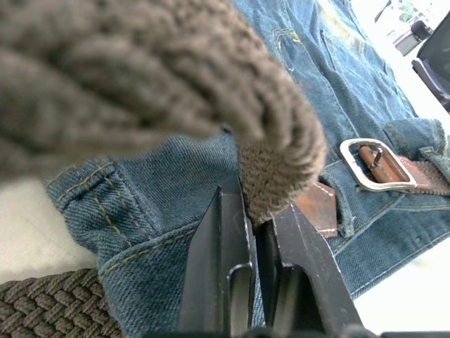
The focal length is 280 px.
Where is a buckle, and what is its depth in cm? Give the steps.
Location: (387, 168)
Opposite edges: (354, 138), (393, 189)
Size in the image = √((393 − 354)² + (189 − 138)²) = 64 px
Actual size ≈ 4.4 cm
Depth = focal length × actual size / size in the image = 280 × 4.4 / 64 = 19.2 cm
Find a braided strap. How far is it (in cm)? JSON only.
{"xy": [65, 304], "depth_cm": 8.4}
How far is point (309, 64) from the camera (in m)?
0.245
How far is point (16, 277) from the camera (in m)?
0.083
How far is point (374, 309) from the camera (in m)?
0.151
